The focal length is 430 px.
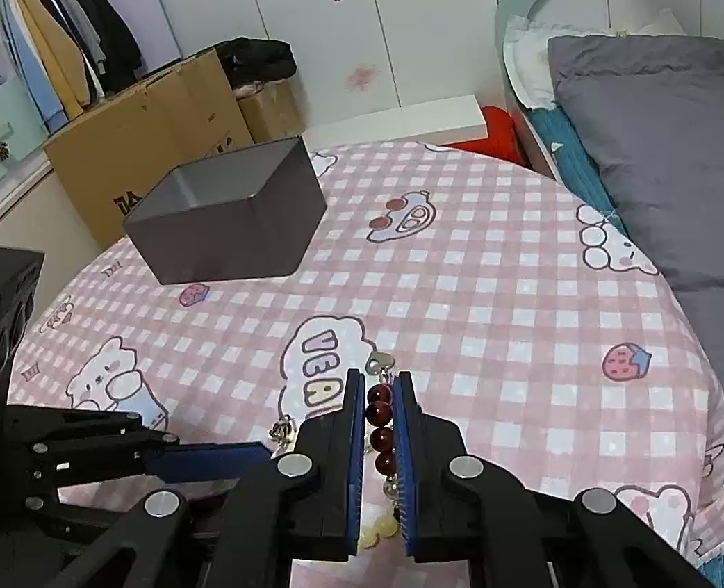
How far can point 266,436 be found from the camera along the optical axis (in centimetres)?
20.9

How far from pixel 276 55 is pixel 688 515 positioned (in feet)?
4.604

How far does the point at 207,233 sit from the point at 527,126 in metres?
1.079

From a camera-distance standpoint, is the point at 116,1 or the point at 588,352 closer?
the point at 588,352

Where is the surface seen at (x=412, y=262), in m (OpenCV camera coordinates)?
(0.033, -0.021, 0.278)

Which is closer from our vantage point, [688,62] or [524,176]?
[524,176]

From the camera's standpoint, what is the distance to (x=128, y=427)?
0.571 ft

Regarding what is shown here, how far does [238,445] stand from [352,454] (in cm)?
11.8

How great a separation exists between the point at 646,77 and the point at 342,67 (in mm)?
989

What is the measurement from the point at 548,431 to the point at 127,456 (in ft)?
0.605

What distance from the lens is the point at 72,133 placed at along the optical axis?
2.673 ft

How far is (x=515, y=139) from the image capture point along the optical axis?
1220 millimetres

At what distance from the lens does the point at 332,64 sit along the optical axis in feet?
4.405

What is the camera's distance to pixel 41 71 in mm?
857

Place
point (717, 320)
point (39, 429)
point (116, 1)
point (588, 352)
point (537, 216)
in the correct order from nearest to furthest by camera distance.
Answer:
point (39, 429)
point (588, 352)
point (537, 216)
point (717, 320)
point (116, 1)

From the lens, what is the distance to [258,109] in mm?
1156

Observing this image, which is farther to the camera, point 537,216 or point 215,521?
point 537,216

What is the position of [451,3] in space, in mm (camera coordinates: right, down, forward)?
(284, -939, 1138)

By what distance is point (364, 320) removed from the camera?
0.251 m

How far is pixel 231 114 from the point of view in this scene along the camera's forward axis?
3.434 feet

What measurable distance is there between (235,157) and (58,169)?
36.21 inches

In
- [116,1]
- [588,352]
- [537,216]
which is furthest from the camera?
[116,1]

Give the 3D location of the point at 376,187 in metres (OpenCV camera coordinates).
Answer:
(0.012, -0.092, 0.363)
